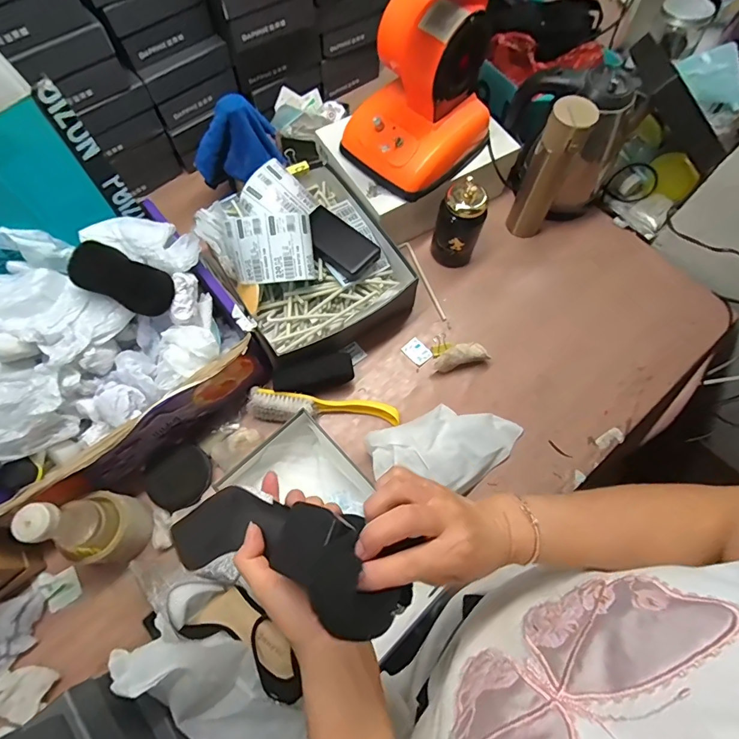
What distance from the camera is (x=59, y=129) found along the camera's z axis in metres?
0.51

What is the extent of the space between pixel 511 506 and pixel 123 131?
0.85 metres

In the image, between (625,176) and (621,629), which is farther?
(625,176)

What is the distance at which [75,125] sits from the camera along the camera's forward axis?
1.695 ft

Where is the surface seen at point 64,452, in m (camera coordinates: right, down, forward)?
(-0.409, 0.112, 0.576)

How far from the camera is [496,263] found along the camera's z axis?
0.81 m

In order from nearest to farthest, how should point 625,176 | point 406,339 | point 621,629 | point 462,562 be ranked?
1. point 621,629
2. point 462,562
3. point 406,339
4. point 625,176

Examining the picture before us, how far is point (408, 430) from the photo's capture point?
61.7 cm

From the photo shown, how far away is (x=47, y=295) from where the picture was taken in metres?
0.56

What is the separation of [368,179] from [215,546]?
1.978 feet

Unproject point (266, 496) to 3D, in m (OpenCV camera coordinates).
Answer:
(-0.092, 0.113, 0.381)

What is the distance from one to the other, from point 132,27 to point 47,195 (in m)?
0.34

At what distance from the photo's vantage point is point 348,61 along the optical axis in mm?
897

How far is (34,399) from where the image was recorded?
0.53m

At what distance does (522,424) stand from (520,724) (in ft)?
1.64

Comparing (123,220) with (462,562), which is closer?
(462,562)

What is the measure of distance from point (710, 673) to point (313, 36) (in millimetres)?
1015

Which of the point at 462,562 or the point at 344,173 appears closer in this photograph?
the point at 462,562

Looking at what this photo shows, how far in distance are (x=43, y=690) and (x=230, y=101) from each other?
2.805ft

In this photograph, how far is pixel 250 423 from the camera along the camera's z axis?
679mm

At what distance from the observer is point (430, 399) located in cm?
70.3

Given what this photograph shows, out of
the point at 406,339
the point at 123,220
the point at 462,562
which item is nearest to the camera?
the point at 462,562

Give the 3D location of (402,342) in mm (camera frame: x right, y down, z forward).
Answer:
(56, -47, 739)
